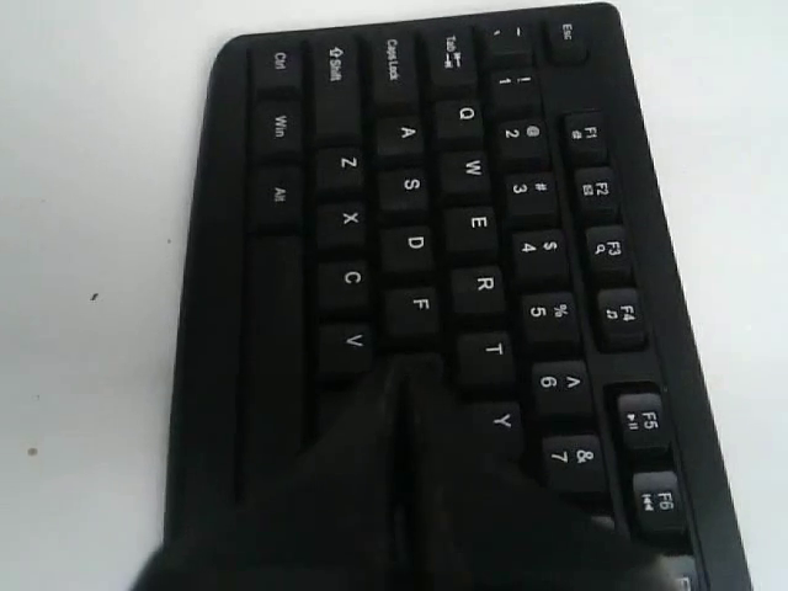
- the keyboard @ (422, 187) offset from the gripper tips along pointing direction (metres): 0.08
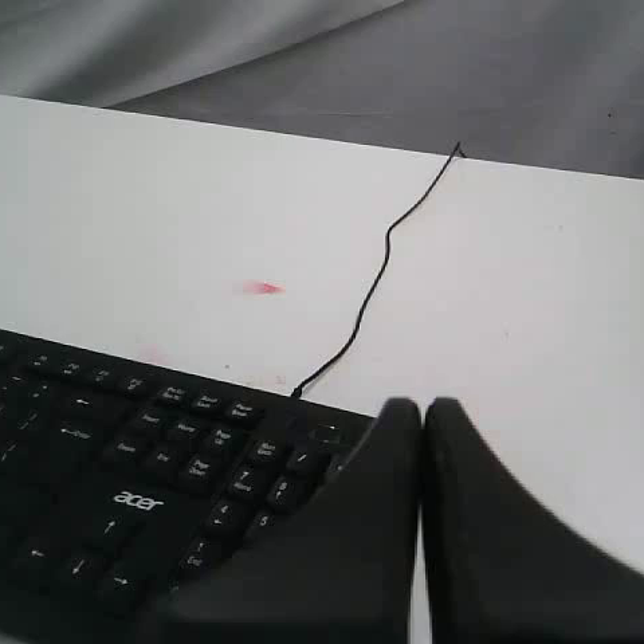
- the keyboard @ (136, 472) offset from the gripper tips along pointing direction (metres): 0.15
